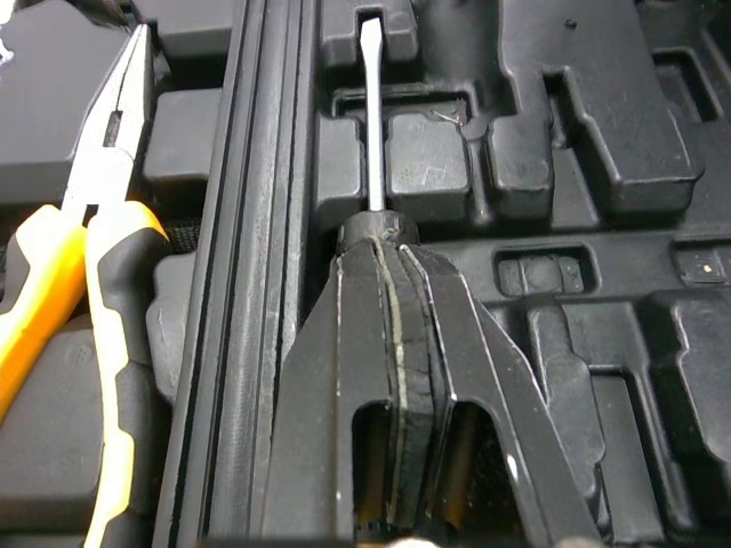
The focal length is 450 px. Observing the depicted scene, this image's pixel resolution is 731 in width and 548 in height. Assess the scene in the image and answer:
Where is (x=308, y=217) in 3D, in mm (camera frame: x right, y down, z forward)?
(-13, -13, 105)

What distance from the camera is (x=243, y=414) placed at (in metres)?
0.085

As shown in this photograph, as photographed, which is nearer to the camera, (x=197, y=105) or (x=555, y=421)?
(x=555, y=421)

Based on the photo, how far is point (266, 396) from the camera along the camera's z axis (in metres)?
0.085

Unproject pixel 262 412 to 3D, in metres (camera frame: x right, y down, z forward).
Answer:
(-0.020, 0.026, 0.084)

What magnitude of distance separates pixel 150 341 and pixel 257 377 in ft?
0.090

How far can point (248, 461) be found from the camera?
0.265 ft

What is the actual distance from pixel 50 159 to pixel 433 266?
113mm

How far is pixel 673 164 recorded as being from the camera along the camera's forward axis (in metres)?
0.108

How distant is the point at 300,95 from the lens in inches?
4.72

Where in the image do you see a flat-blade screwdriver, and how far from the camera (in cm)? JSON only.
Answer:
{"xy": [372, 115], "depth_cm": 12.2}

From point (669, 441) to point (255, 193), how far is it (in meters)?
0.104

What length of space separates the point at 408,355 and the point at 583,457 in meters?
0.048

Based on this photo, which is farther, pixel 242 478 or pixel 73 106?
pixel 73 106

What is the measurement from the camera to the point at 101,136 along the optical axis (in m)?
0.123

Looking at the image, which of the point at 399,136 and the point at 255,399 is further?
the point at 399,136

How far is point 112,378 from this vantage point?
91 mm

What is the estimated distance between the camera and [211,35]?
0.135m
